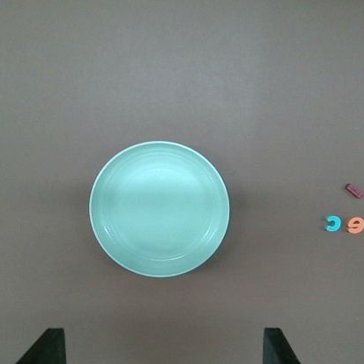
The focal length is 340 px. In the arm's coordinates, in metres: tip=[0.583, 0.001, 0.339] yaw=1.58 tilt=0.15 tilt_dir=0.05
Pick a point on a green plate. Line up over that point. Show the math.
Green plate: at (160, 209)
Spot straight below the gripper: (177, 194)
Offset right in the picture ~ -0.025 m
Offset up in the picture ~ -0.023 m
Picture right, in the arm's axes = (cos(yaw), sin(yaw)) = (cos(1.58), sin(1.58)) = (-0.009, 1.000)
Picture up, in the arm's axes = (-sin(yaw), cos(yaw)) = (-1.000, -0.009)
Move = offset right * picture right + offset up * picture up = -0.025 * (-0.009, 1.000) + (-0.023) * (-1.000, -0.009) = (0.023, -0.025) m
Target = tip + move = (0.583, 0.001) + (0.023, -0.025) = (0.606, -0.024) m
Distance to move = sqrt(0.023**2 + (-0.025)**2) = 0.034 m
Lined up before moving (within 0.02 m)? 0.034 >= 0.02, so no
